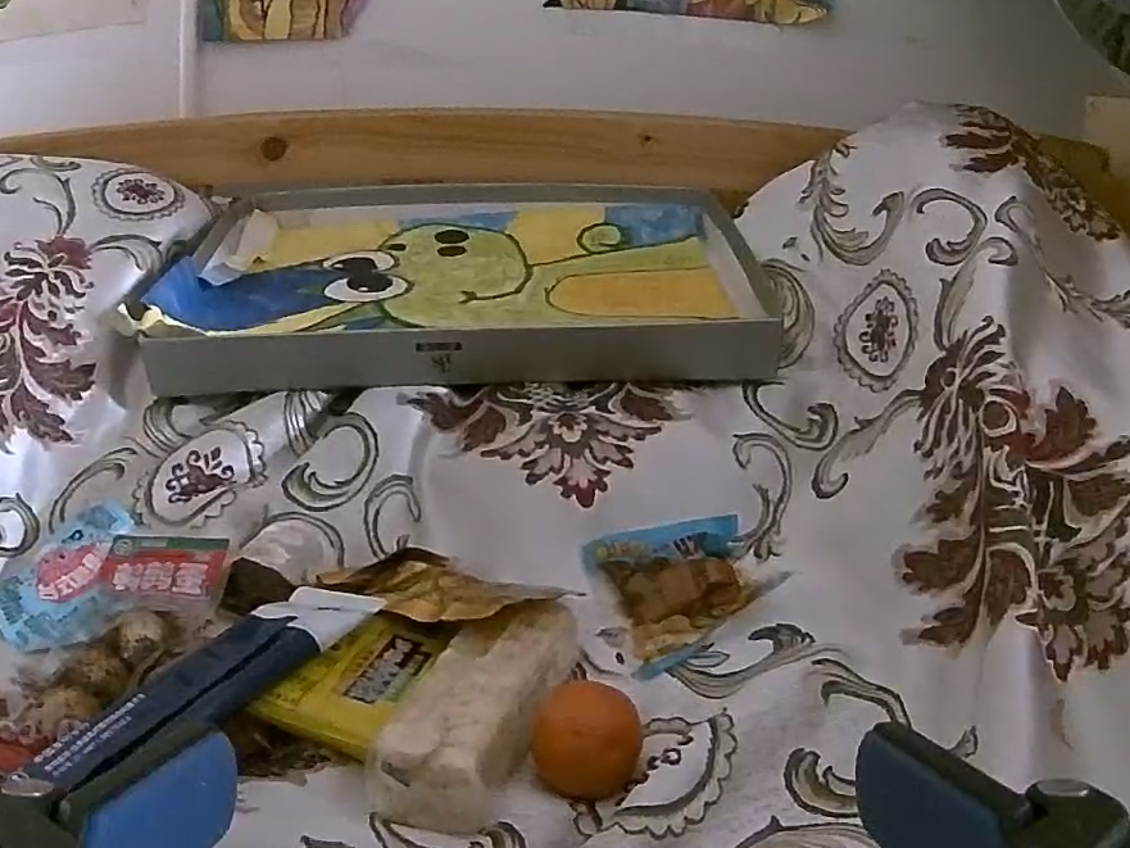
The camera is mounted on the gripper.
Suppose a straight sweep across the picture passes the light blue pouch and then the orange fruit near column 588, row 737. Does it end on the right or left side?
Right

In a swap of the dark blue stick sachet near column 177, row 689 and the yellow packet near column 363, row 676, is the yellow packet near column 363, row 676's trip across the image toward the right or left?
Left

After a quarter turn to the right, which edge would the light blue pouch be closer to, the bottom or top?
Top

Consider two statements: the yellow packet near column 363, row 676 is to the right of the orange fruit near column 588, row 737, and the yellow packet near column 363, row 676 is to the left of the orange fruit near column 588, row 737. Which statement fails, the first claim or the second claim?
The first claim

